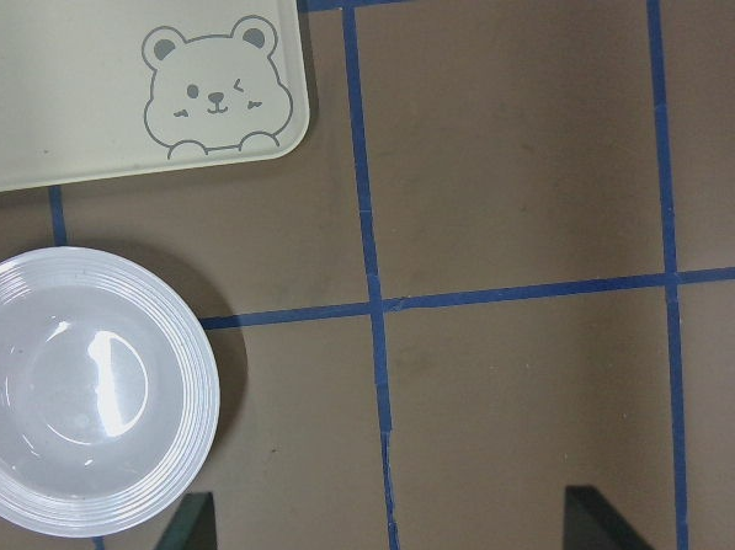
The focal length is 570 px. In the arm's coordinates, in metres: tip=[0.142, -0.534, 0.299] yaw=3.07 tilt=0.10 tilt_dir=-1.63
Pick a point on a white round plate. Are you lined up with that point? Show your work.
White round plate: pixel (76, 390)
Going straight down, the gripper lands at: (360, 363)
Gap right in the picture ≈ -0.230 m
Gap up in the picture ≈ -0.017 m
Picture right, in the arm's axes = (cos(yaw), sin(yaw)) = (cos(3.07), sin(3.07)) = (-0.997, 0.072)
Picture up, in the arm's axes = (-sin(yaw), cos(yaw)) = (-0.072, -0.997)
Move = gap right · picture right + gap up · picture up = -0.230 · (-0.997, 0.072) + (-0.017) · (-0.072, -0.997) = (0.231, 0.000) m
Goal = tip + move = (0.142, -0.534) + (0.231, 0.000) = (0.373, -0.534) m
Distance to move = √(0.231² + 0.000²) = 0.231 m
Lined up (within 0.02 m)? 0.231 ≥ 0.02, so no
